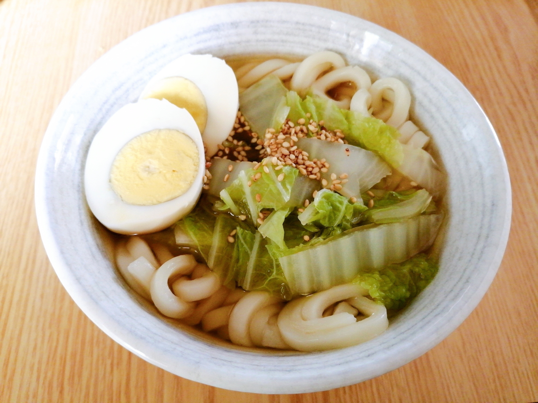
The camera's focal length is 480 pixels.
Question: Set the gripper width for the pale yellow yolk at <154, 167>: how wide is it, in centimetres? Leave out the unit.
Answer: 2.8

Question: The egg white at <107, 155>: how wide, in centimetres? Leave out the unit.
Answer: 4.6

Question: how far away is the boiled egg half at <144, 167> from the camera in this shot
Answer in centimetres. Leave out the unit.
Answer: 18.8

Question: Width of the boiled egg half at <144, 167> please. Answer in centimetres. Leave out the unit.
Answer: 4.7

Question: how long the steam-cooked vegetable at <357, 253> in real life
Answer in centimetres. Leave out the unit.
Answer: 6.2

